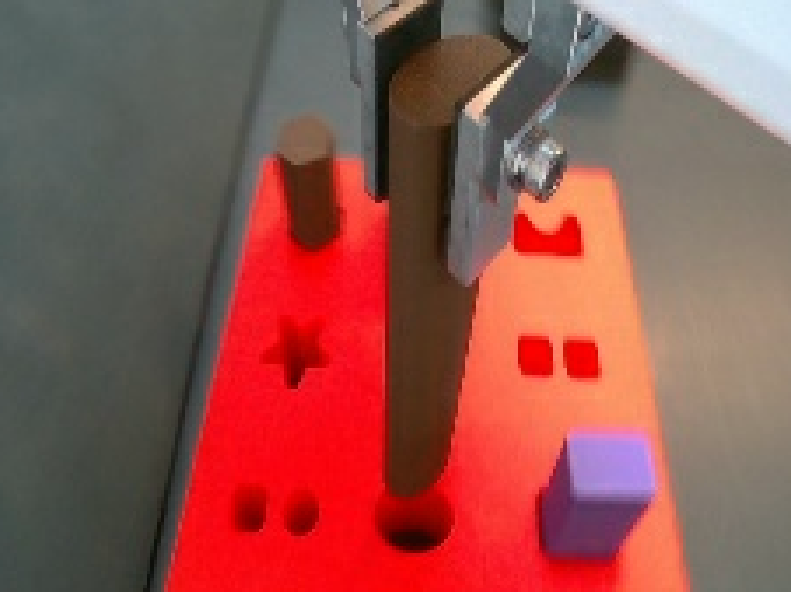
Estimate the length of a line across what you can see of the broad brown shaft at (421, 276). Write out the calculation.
Physical span ~ 15.6 cm
Edge pixels: (392, 491), (454, 39)
Span in pixels = sqrt((454 - 392)**2 + (491 - 39)**2) = 456 px
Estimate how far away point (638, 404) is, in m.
0.281
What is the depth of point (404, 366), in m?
0.187
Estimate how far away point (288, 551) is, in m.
0.250
